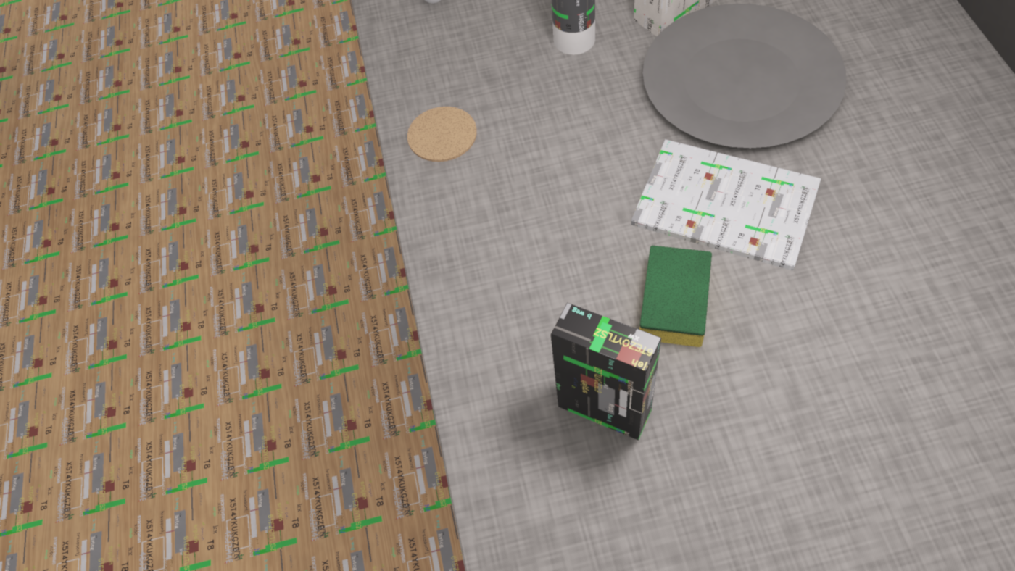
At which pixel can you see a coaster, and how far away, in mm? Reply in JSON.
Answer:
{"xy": [441, 134], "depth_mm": 1142}

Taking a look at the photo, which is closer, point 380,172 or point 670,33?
point 670,33

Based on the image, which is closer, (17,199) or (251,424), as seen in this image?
(251,424)

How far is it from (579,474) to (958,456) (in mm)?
385

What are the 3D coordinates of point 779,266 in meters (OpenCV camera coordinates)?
(0.320, -0.023, 0.990)

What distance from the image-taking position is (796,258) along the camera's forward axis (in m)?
0.98

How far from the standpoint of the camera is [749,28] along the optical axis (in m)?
1.18

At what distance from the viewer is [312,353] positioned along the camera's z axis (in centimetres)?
185.5

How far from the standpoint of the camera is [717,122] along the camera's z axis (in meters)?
1.10

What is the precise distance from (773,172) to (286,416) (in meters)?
1.16

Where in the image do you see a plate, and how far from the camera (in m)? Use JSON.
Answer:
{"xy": [744, 75], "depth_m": 1.146}

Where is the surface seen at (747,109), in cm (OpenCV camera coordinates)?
(31.8, -23.2, 111.5)

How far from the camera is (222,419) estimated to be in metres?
1.79

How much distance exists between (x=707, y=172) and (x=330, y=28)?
5.384ft

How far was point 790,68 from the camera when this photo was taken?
1.15 metres

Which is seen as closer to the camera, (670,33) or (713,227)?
(713,227)

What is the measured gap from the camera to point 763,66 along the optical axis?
45.35 inches

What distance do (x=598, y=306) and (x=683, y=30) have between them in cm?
45.6

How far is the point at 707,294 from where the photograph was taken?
3.095ft
